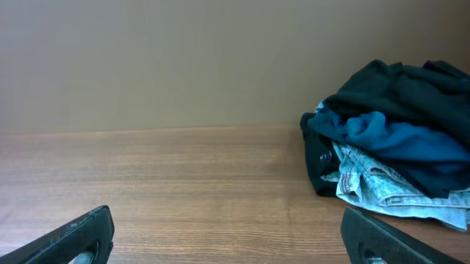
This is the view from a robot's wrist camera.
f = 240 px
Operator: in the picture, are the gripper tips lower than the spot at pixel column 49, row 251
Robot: No.
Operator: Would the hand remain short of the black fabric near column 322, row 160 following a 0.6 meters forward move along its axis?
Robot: no
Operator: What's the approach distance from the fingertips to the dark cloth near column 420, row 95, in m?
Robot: The dark cloth near column 420, row 95 lies ahead of the gripper tips, along the gripper axis, by 0.261 meters.
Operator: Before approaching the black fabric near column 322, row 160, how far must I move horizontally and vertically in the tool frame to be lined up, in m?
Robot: The sideways and vertical offset from the gripper's axis to the black fabric near column 322, row 160 is 0.148 meters to the right and 0.141 meters down.
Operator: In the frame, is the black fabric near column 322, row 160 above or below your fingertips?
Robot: The black fabric near column 322, row 160 appears above the fingertips in the frame.
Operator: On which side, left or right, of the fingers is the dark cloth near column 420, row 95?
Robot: Relative to the gripper, the dark cloth near column 420, row 95 is on the right.
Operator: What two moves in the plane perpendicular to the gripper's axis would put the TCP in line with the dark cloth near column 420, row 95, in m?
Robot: The alignment correction needed for the dark cloth near column 420, row 95 in the end effector's frame is 0.269 meters to the right and 0.023 meters down.
